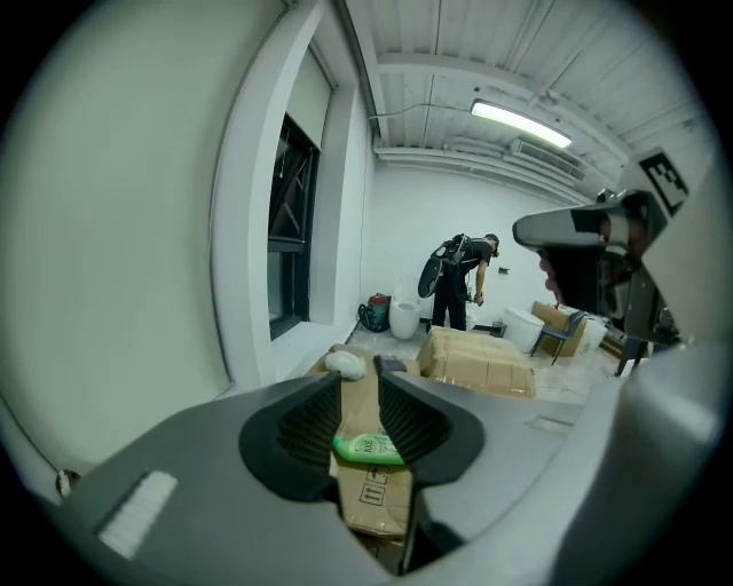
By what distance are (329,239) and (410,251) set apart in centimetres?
160.8

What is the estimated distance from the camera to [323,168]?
1.165m

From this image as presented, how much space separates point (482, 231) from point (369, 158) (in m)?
1.994

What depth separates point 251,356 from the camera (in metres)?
0.564

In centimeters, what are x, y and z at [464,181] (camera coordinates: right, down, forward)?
(157.8, -171.9, 221.2)

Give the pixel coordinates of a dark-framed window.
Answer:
(297,235)

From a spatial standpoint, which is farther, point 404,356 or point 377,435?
point 404,356

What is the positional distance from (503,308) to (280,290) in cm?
328.1

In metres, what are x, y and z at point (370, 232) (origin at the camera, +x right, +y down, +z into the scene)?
(0.106, -0.869, 2.500)

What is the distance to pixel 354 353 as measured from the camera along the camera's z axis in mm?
867

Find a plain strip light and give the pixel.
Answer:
(521, 123)

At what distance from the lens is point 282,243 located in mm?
1049

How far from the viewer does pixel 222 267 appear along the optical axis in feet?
1.658

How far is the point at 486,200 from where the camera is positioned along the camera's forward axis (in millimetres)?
2215

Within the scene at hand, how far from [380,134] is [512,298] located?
326.1 cm

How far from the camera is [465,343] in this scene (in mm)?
806

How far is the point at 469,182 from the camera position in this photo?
7.224 ft

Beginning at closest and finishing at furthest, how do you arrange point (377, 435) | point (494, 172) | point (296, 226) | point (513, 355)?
point (377, 435), point (513, 355), point (296, 226), point (494, 172)

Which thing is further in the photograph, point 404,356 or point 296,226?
point 404,356
